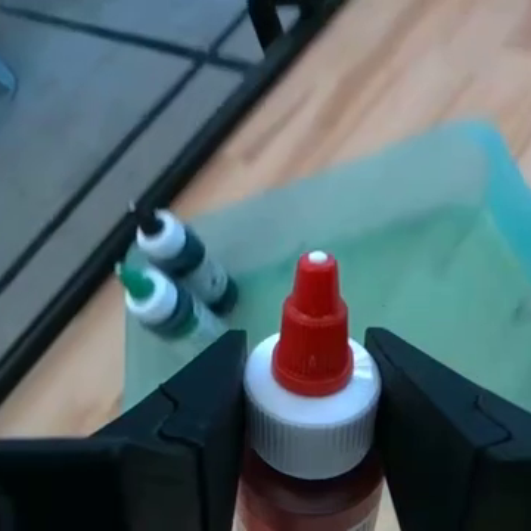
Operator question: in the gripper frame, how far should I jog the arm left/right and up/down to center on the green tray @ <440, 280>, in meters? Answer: Right: 0.105 m and down: 0.060 m
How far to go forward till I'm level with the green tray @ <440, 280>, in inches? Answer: Roughly 7.9 in
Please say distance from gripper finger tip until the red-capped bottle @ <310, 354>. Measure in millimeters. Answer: Roughly 27 mm
